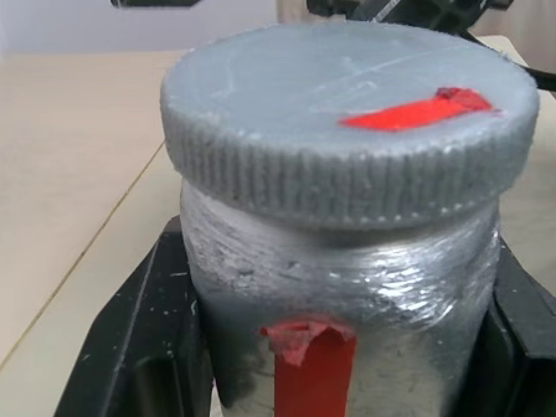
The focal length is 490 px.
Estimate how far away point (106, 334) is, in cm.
6.2
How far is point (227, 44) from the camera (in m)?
0.073
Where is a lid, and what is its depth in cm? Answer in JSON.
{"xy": [350, 119], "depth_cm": 5.4}
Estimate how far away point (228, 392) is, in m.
0.073
